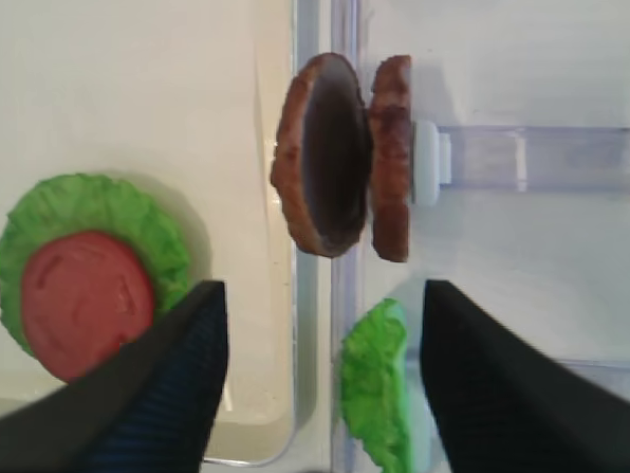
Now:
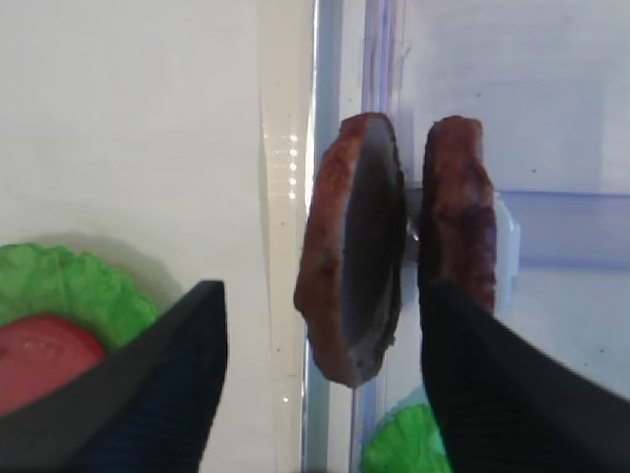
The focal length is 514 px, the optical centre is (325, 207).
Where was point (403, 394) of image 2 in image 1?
[377, 300]
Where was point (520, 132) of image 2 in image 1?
[463, 78]
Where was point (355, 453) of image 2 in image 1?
[337, 346]
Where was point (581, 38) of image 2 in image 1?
[509, 0]
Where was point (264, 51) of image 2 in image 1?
[259, 19]
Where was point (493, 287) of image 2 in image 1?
[406, 164]
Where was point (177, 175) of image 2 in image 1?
[192, 121]
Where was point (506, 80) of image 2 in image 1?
[451, 36]
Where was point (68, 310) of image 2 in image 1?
[108, 227]
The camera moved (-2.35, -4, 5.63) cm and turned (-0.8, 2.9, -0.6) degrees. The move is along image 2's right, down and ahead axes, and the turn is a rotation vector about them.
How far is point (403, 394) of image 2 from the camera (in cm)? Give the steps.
Match in image 1: (377, 300)
Lens distortion: small
With the camera's turn undone = (377, 300) rotated by (0.8, -2.9, 0.6) degrees = (350, 293)
Shift in y = 293 - 394 = -101 px
Pixels from centre = 293 - 207 = 86 px
Depth = (focal length · move down - pixels from centre · move ahead) / shift = (514 · (-4) - 86 · 5.63) / (-101) = (-2056 - 484.18) / (-101) = -2540.18 / (-101) = 25.2 cm
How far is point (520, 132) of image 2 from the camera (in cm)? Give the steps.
Match in image 1: (463, 78)
Lens distortion: small
With the camera's turn undone = (463, 78) rotated by (0.8, -2.9, 0.6) degrees = (437, 73)
Shift in x = 437 - 520 = -83 px
Pixels from centre = 437 - 325 = 112 px
Depth = (focal length · move right - pixels from centre · move ahead) / shift = (514 · (-2.35) - 112 · 5.63) / (-83) = (-1207.9 - 630.56) / (-83) = -1838.46 / (-83) = 22.2 cm
